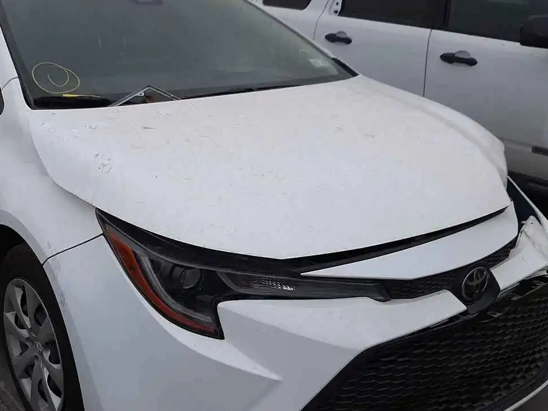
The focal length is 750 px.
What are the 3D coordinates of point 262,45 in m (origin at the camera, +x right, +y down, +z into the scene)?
(-0.05, -0.72, 3.39)

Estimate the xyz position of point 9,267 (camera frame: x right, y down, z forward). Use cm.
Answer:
(-90, 21, 248)

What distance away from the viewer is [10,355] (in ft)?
8.84

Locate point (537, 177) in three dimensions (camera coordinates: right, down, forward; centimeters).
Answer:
(153, -16, 454)

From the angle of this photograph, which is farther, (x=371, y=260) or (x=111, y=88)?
(x=111, y=88)

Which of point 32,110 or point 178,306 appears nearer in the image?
point 178,306

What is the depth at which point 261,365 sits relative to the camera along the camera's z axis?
191 cm

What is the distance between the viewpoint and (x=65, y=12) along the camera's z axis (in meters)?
3.00

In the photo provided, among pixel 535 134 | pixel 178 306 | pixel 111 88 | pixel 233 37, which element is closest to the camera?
pixel 178 306

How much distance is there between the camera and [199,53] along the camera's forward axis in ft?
10.3

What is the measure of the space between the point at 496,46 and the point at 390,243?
2.98 meters

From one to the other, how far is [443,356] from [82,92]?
1.54 m

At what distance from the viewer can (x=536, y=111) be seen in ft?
14.6

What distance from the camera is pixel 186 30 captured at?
3.21m

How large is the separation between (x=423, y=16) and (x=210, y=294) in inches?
145

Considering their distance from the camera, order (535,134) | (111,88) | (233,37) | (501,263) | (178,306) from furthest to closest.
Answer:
(535,134) → (233,37) → (111,88) → (501,263) → (178,306)

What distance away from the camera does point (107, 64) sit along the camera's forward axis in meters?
2.86

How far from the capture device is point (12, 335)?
263cm

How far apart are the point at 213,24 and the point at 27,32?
0.86 metres

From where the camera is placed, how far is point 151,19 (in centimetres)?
317

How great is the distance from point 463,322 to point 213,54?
1.63 metres

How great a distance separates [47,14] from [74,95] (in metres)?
0.52

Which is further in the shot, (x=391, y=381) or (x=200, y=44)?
(x=200, y=44)
